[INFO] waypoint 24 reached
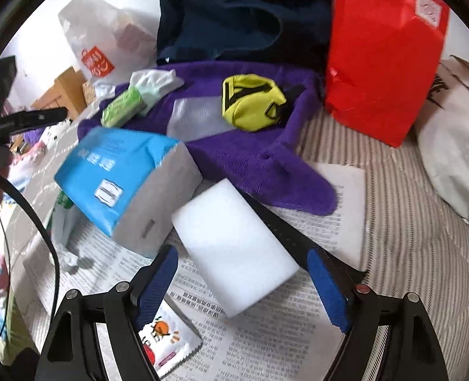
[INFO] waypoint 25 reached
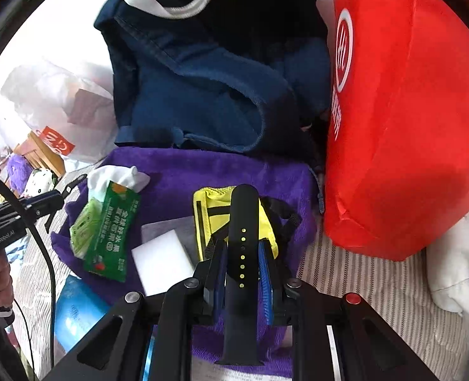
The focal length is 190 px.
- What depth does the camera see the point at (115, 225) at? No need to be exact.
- Around 213 mm.
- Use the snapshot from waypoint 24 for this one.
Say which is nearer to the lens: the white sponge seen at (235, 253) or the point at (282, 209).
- The white sponge seen at (235, 253).
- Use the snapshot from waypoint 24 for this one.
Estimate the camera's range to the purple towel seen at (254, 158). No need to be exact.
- Around 140 mm.
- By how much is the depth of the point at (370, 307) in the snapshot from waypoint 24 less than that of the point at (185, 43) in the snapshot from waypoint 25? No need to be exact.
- 117 mm.
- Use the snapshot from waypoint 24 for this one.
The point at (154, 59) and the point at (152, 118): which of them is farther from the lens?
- The point at (154, 59).
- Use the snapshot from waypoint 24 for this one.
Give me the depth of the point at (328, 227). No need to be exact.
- Around 138 mm.
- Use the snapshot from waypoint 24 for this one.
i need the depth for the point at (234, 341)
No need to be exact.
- Around 102 mm.
